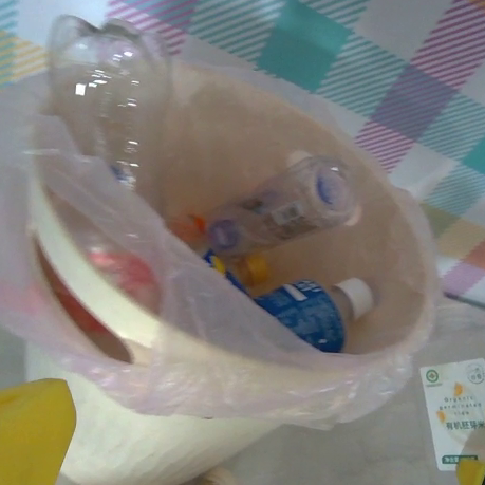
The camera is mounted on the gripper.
The answer for where the bottle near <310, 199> is vertically in the image relative to the white cap near <359, 294> is up.
Direction to move the gripper sideways, toward the bottle: right.
To come in line with the gripper, the white cap near <359, 294> has to travel across the image to the left.
